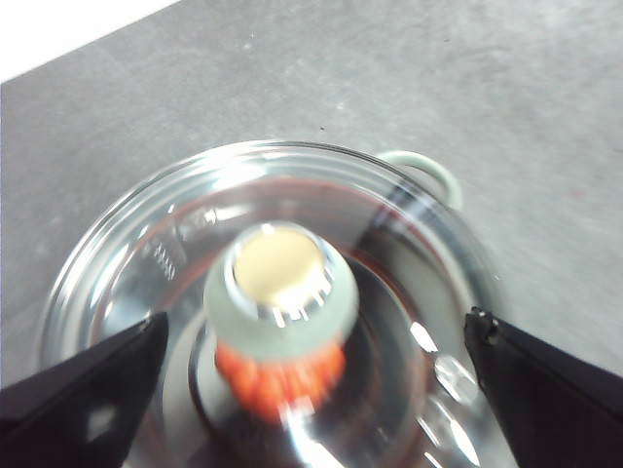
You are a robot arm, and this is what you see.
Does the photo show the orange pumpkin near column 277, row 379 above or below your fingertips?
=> Below
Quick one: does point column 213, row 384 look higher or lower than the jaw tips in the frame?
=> Lower
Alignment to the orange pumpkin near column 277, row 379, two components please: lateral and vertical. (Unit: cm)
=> Left by 2.3 cm; down by 9.5 cm
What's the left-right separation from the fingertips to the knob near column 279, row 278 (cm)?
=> Left by 1.6 cm
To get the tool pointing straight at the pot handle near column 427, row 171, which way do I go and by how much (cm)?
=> Right by 7.5 cm; up by 0.6 cm
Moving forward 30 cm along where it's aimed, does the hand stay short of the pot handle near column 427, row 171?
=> No
